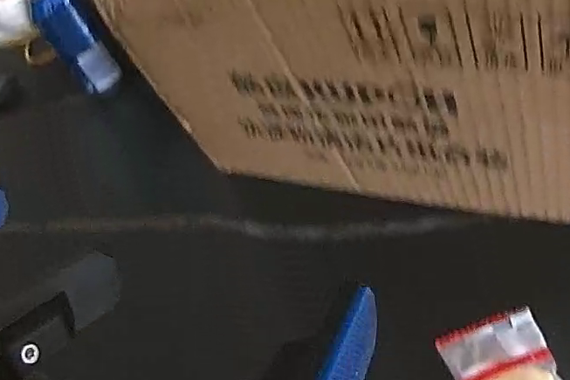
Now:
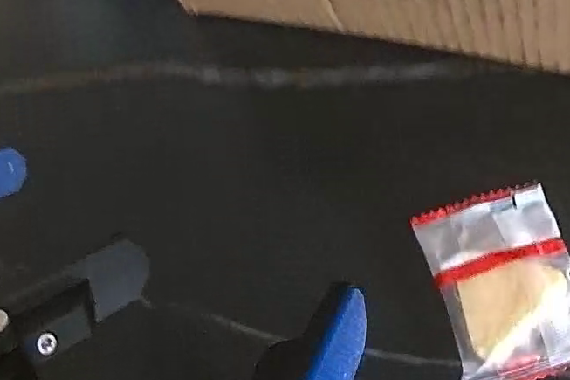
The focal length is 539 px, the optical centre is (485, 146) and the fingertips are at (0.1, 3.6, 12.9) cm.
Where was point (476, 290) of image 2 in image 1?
out of view
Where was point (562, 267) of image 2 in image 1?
[550, 369]
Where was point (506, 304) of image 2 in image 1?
out of view
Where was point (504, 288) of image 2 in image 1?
out of view
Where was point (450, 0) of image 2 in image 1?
[450, 177]
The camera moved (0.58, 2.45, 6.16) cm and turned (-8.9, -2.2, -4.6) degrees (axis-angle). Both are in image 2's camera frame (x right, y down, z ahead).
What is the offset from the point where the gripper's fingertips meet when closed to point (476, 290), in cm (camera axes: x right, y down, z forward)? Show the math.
Match in image 1: out of view, so can't triangulate
Depth ≈ 15.5 cm
Right of the camera = (x - centre x) × depth / focal length = (476 - 485) × 15.5 / 539 = -0.3 cm
Down from the camera = (y - centre y) × depth / focal length = (290 - 146) × 15.5 / 539 = 4.1 cm
From the fingertips = (right, down, depth) - fingertips = (-0.3, 4.1, 15.5) - (0.1, 3.6, 12.9) = (-0.4, 0.5, 2.6) cm
If I closed now, would that point be between the fingertips? no
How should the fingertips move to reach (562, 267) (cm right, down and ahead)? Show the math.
Match in image 1: (550, 369)
Lens distortion: too large to triangulate
Depth ≈ 15.6 cm
Right of the camera = (x - centre x) × depth / focal length = (562 - 485) × 15.6 / 539 = 2.2 cm
Down from the camera = (y - centre y) × depth / focal length = (267 - 146) × 15.6 / 539 = 3.5 cm
From the fingertips = (right, down, depth) - fingertips = (2.2, 3.5, 15.6) - (0.1, 3.6, 12.9) = (2.1, -0.1, 2.7) cm
If I closed now, would that point be between the fingertips? no
